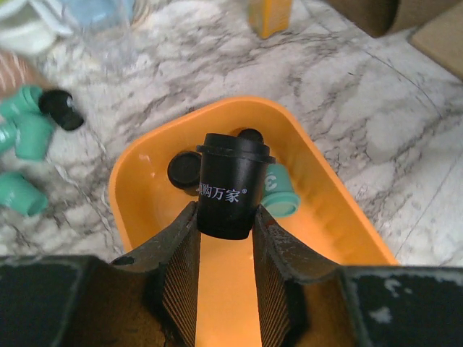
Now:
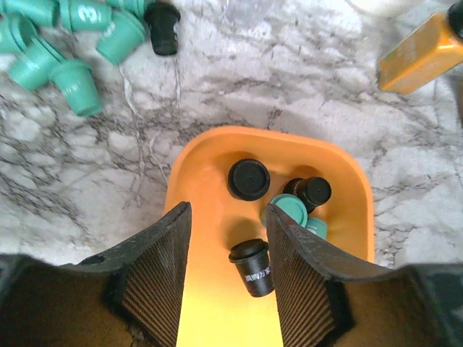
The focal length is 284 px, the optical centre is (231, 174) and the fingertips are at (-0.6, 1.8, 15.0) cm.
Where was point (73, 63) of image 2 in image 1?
[1, 177]
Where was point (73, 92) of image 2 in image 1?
[12, 199]
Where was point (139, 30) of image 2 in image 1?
[42, 122]
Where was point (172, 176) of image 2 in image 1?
[113, 209]
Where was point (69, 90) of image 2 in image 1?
[9, 199]
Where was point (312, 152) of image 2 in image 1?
[222, 114]
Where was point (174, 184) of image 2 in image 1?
[119, 215]
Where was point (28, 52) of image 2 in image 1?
out of view
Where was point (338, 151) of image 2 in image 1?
[245, 98]
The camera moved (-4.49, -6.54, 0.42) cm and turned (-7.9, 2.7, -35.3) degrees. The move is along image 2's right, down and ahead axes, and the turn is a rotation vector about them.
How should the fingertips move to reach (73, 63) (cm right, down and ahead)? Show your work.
Match in image 1: (1, 177)
Lens distortion: small
Corrected for the turn = (1, 177) rotated by (7.9, -2.7, 35.3) degrees = (25, -10)
Disparity in y = -10 - 63 = -73 px
Pixels from centre = -10 - 174 = -184 px
Depth = (focal length · move down - pixels from centre · move ahead) / disparity = (284 · (-6.54) - (-184) · 0.42) / (-73) = (-1857.36 - (-77.28)) / (-73) = -1780.08 / (-73) = 24.4 cm
Right of the camera ≈ -13.7 cm
Down from the camera ≈ -9.7 cm
Offset = (right, down, depth) - fingertips = (-13.7, -9.7, 24.4) - (-0.6, 1.8, 15.0) = (-13.1, -11.5, 9.4) cm
Between the fingers? no
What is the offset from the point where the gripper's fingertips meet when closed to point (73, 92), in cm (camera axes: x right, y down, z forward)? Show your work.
Match in image 1: (12, 199)
Lens distortion: small
Corrected for the turn = (12, 199) rotated by (7.9, -2.7, 35.3) degrees = (23, 18)
Disparity in y = 18 - 92 = -74 px
Pixels from centre = 18 - 174 = -156 px
Depth = (focal length · move down - pixels from centre · move ahead) / disparity = (284 · (-6.54) - (-156) · 0.42) / (-74) = (-1857.36 - (-65.52)) / (-74) = -1791.84 / (-74) = 24.2 cm
Right of the camera ≈ -13.6 cm
Down from the camera ≈ -7.1 cm
Offset = (right, down, depth) - fingertips = (-13.6, -7.1, 24.2) - (-0.6, 1.8, 15.0) = (-13.0, -8.9, 9.2) cm
Between the fingers? no
